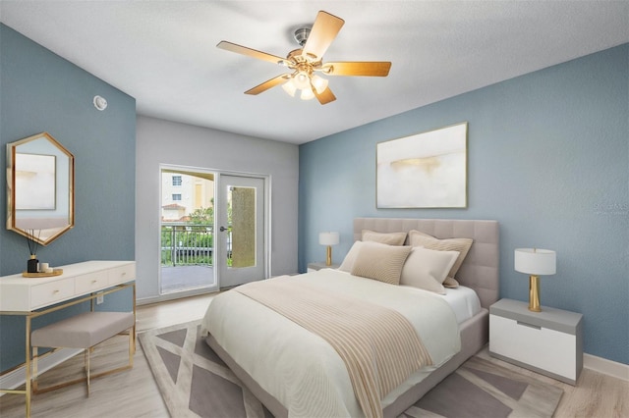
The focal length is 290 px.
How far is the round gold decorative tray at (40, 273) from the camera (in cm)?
207.8
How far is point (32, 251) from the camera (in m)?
2.293
